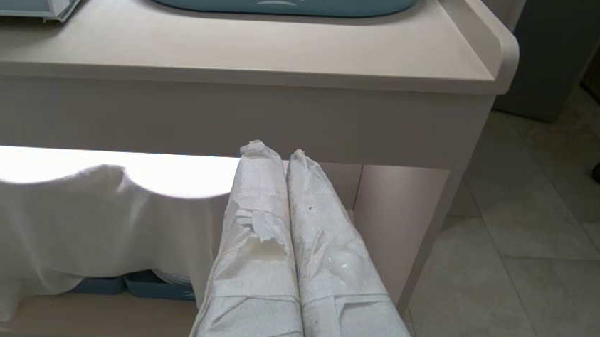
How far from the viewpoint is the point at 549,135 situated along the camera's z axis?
6.495 feet

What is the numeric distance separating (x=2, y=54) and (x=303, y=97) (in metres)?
0.28

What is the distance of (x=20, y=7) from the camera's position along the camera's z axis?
0.43 meters

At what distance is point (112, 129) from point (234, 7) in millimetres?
188

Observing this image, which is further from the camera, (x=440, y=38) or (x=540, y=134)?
(x=540, y=134)

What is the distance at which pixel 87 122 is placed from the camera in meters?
0.45

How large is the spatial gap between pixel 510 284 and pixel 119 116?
1.30 m

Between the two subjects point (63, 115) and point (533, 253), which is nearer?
point (63, 115)

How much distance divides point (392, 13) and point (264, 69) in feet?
0.66

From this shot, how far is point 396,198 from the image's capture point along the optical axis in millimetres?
696

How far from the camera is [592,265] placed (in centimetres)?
149.8

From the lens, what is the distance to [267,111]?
1.473ft

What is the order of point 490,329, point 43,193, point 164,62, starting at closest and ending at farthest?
1. point 164,62
2. point 43,193
3. point 490,329

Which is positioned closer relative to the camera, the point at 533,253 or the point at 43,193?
the point at 43,193

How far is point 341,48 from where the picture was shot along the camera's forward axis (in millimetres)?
461

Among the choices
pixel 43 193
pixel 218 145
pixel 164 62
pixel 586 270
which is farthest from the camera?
pixel 586 270

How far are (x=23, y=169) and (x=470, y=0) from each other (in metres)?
0.63

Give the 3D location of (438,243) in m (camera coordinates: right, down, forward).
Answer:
(0.427, 0.235, 1.486)

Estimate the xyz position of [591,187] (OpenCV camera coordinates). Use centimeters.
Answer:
(103.4, 7.1, 177.4)

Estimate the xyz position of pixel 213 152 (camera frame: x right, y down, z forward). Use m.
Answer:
(-0.092, -0.017, 0.480)

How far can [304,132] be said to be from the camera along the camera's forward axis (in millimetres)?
466

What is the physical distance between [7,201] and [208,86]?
0.43 m

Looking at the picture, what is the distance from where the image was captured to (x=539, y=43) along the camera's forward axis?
1926 mm
